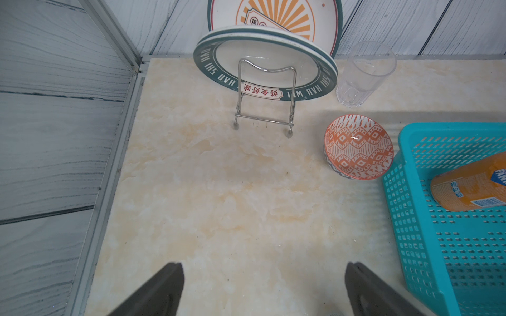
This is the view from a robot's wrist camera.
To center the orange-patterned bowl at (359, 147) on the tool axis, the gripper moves 19.3cm right and 3.4cm down.
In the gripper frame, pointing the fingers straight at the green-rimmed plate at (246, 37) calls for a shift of 1.2cm left and 11.5cm up.
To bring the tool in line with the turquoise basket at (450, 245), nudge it right.
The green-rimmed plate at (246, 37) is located 18.0cm from the end effector's fingertips.
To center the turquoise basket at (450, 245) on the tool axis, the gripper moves 32.5cm right and 15.7cm down.
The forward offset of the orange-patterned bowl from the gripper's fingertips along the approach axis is 25.7cm.
